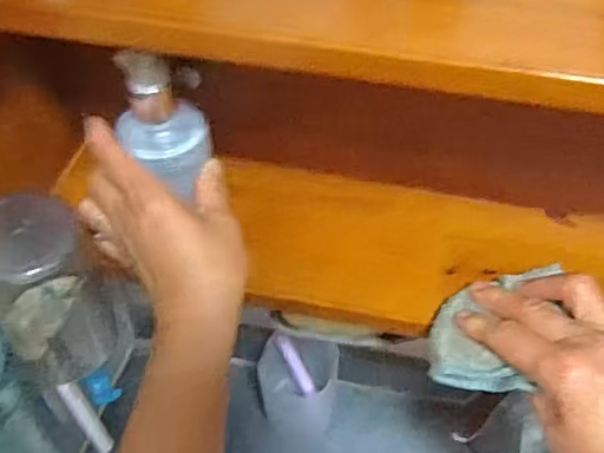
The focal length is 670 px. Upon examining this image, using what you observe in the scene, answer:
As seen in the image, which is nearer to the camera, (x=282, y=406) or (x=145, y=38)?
(x=145, y=38)

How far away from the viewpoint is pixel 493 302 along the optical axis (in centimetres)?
39.3

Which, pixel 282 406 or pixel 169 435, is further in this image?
pixel 282 406

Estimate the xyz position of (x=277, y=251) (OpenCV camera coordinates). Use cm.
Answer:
(-1.6, 1.7, 44.5)

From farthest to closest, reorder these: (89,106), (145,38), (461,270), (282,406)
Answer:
(282,406), (89,106), (461,270), (145,38)

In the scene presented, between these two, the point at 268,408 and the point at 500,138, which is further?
the point at 268,408

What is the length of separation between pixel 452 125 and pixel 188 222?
22.9 centimetres

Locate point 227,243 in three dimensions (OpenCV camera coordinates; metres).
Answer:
(-0.042, 0.010, 0.376)

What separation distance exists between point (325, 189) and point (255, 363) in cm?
24.6

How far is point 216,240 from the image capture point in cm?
37.4

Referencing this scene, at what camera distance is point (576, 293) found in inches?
14.60

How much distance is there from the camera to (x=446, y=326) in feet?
1.296

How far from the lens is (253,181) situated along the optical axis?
0.481m

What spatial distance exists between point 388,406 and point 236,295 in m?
0.399

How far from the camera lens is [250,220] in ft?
1.500

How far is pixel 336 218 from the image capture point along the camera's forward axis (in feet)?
1.538

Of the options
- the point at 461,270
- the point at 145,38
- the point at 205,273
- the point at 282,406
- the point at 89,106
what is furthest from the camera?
the point at 282,406

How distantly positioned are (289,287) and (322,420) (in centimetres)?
31.0

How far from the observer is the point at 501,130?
488 millimetres

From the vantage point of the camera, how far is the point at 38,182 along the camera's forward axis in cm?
45.5

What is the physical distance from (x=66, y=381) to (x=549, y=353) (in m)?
0.300

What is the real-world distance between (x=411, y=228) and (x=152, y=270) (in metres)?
0.184

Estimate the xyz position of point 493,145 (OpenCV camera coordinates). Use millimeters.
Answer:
(142, -60, 492)
